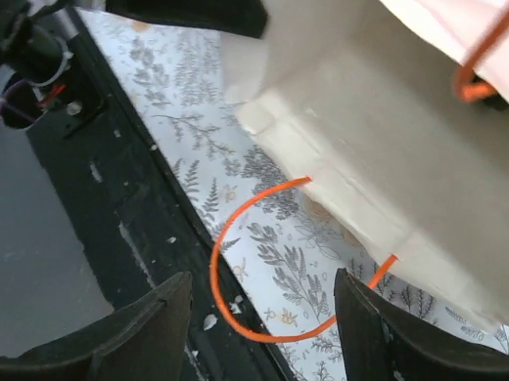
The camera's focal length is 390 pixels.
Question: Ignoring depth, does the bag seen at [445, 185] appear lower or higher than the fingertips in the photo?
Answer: higher

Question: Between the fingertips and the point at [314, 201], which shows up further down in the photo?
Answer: the fingertips

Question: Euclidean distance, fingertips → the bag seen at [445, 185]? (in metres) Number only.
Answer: 0.169

